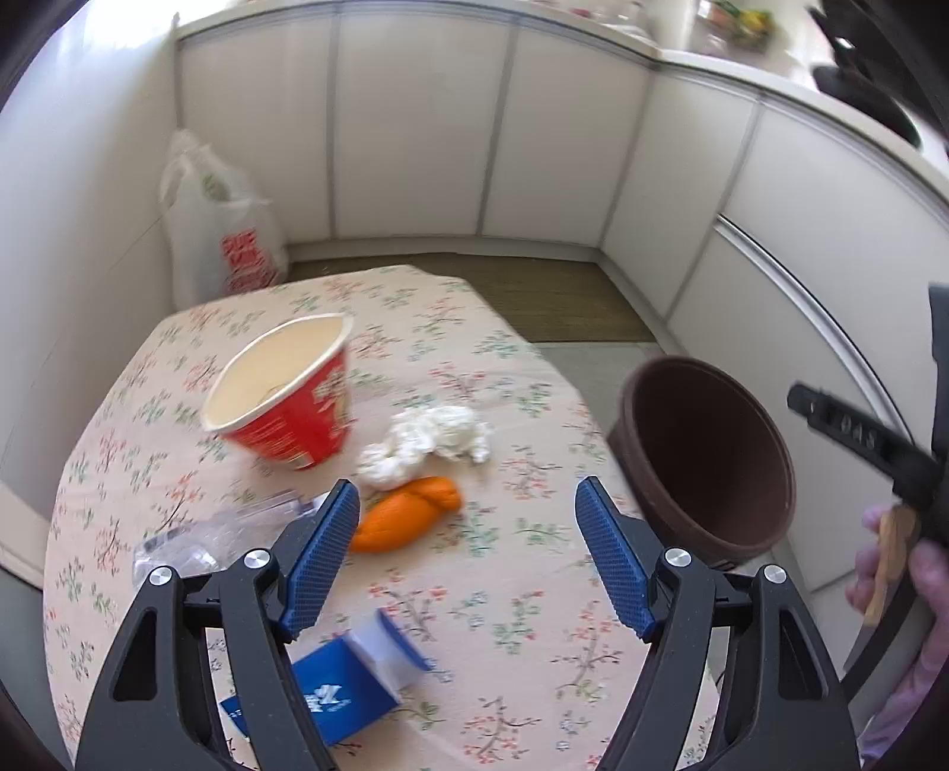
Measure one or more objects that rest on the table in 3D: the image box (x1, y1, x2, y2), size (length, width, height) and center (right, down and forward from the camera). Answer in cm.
red paper bucket: [201, 314, 352, 469]; [14.2, 8.2, 9.1]; [-14.6, 1.3, 27.4] cm
crumpled white tissue: [356, 405, 491, 490]; [11.7, 5.8, 4.3]; [-4.1, 4.9, 29.6] cm

